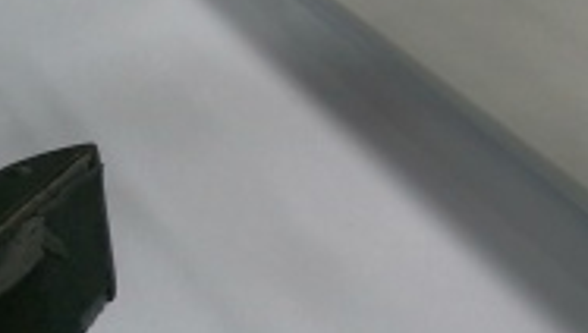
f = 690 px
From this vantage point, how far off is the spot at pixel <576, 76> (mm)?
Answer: 283 mm
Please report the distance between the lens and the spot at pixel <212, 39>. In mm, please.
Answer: 346 mm
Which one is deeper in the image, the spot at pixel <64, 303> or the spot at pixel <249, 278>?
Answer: The spot at pixel <249, 278>
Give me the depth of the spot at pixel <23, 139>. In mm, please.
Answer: 317 mm
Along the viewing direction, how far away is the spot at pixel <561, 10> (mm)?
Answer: 310 mm
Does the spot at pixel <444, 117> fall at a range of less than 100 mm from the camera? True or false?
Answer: False
